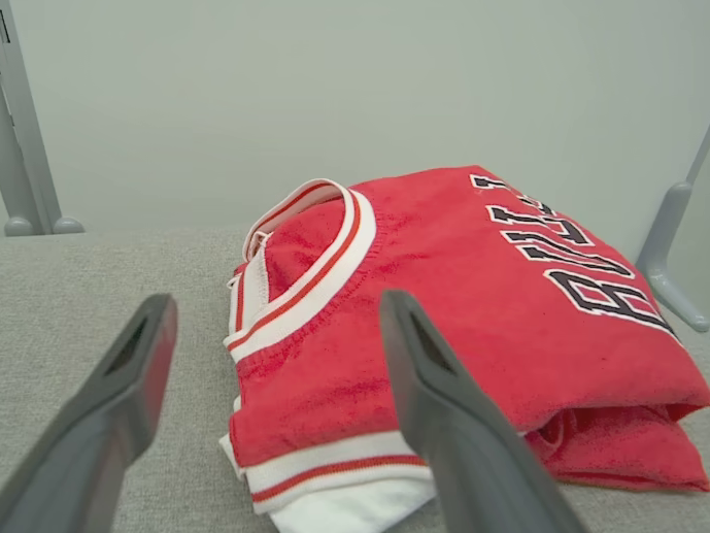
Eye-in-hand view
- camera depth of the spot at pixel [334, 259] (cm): 23.4
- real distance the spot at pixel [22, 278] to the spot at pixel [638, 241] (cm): 87.8
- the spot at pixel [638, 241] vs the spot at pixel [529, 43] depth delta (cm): 21.9
